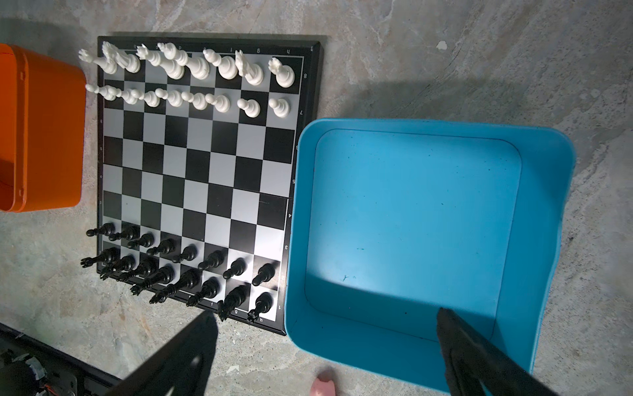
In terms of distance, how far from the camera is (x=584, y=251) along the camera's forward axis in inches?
7.33

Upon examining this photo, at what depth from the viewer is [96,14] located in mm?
283

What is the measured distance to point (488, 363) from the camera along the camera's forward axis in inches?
2.58

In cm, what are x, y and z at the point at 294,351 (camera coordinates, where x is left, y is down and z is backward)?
(3.6, 17.0, -25.8)

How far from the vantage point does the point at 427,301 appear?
0.708ft

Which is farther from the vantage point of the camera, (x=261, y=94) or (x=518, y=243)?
(x=261, y=94)

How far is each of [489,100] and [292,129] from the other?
17.8 centimetres

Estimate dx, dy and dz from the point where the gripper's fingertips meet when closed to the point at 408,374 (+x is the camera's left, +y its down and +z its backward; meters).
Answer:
(-0.066, 0.082, -0.081)

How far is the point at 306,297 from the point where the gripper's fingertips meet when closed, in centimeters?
16.2

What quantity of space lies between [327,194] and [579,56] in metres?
0.231

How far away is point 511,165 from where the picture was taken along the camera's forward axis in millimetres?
191

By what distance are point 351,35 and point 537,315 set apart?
257 millimetres

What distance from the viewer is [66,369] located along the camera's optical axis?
34.5cm

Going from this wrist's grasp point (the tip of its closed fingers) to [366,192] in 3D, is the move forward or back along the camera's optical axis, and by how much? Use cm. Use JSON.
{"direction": "forward", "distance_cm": 12.6}

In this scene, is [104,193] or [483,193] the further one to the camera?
[104,193]

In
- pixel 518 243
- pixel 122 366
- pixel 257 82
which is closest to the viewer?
pixel 518 243

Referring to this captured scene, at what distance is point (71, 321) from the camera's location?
344mm

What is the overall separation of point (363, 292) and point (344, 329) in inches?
1.49

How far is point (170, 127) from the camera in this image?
0.827 feet

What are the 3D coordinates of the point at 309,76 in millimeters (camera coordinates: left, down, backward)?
(16, -105, -211)

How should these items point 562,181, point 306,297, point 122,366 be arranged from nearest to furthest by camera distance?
point 562,181 < point 306,297 < point 122,366

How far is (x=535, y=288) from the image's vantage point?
15.4 centimetres

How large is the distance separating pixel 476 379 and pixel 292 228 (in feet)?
0.448

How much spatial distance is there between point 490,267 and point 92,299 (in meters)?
0.519

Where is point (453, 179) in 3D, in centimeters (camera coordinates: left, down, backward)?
(-11.6, -1.3, -20.2)

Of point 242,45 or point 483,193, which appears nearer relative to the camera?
point 483,193

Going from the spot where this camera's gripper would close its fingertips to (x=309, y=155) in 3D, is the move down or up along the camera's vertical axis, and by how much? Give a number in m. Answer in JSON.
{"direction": "up", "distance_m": 0.085}
